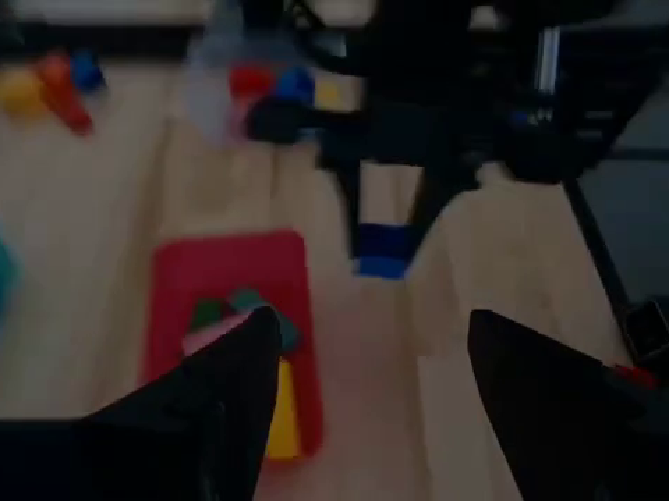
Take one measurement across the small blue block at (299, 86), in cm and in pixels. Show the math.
True size ≈ 4.6 cm
Endpoints: (276, 86), (314, 86)
Apparent size = 314 - 276 = 38 px
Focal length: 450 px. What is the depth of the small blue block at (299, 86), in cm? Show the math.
Distance from the camera = focal length · true size / apparent size = 450 · 4.6 / 38 = 54.5 cm
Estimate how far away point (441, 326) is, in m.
0.413
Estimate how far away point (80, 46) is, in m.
0.622
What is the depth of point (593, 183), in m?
0.529
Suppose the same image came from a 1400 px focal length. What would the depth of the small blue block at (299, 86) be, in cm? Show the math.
Distance from the camera = focal length · true size / apparent size = 1400 · 4.6 / 38 = 169.5 cm
